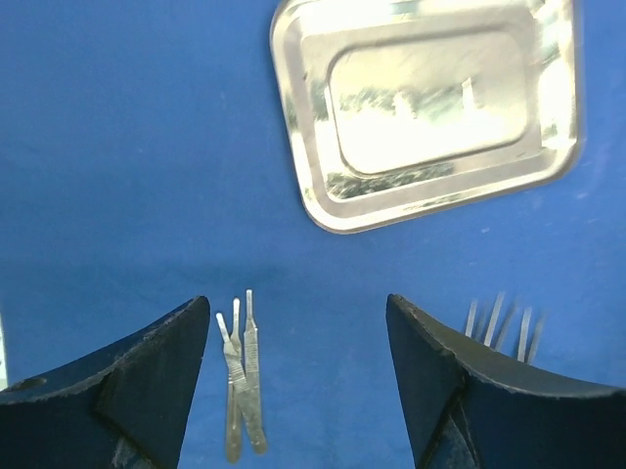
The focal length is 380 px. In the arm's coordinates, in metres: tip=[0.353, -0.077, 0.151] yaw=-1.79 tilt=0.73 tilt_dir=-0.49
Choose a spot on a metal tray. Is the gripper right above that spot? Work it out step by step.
Metal tray: pixel (424, 106)
Spot straight below the gripper: (262, 247)
Error right in the image ≈ 0.123 m
Error up in the image ≈ 0.103 m
Image right, in the arm's axes = (cos(yaw), sin(yaw)) = (cos(-1.79), sin(-1.79)) = (-0.217, -0.976)
Image up, in the arm's axes = (-sin(yaw), cos(yaw)) = (0.976, -0.217)
Move = error right × image right + error up × image up = 0.123 × (-0.217, -0.976) + 0.103 × (0.976, -0.217) = (0.074, -0.142) m
Target = tip + move = (0.353, -0.077) + (0.074, -0.142) = (0.427, -0.219) m
Length of the move = √(0.074² + (-0.142)²) = 0.160 m
Lined up (within 0.02 m)? 0.160 ≥ 0.02, so no
